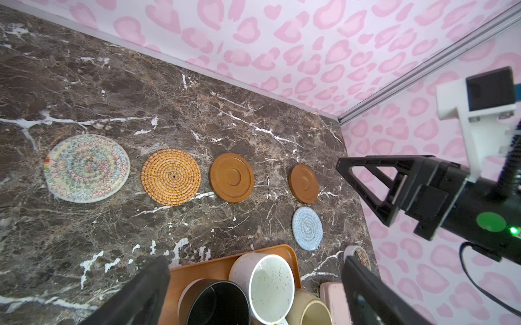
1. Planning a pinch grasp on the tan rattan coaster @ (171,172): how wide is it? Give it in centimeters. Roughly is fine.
11 cm wide.
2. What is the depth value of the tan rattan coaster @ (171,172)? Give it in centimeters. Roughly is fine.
Approximately 35 cm.
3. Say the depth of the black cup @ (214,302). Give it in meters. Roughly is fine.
Its depth is about 0.31 m.
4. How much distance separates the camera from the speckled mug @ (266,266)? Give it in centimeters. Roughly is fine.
Its depth is about 35 cm.
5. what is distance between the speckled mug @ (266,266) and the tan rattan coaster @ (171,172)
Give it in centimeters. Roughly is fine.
I'd say 25 cm.
